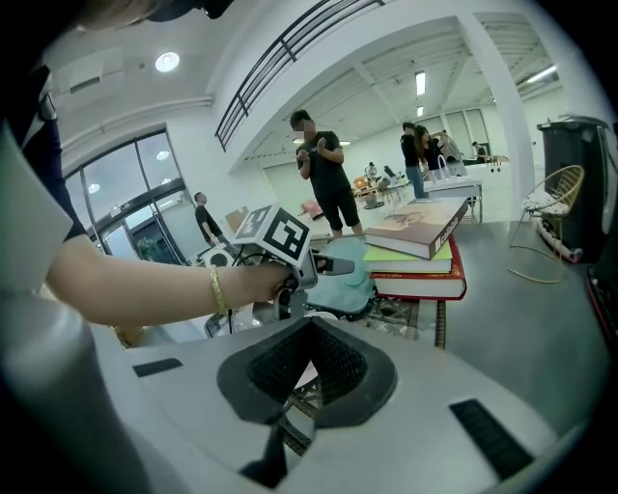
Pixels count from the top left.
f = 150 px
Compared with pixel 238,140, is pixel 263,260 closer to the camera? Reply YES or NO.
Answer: YES
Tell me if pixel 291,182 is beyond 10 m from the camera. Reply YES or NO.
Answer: NO
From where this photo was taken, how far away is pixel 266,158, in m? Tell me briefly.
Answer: Maybe 4.12 m.
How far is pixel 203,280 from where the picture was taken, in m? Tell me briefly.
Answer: About 0.15 m from the camera.
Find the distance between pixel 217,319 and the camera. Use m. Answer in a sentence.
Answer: I'd estimate 0.43 m.
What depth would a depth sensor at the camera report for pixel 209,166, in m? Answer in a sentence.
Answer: It's 3.10 m away.
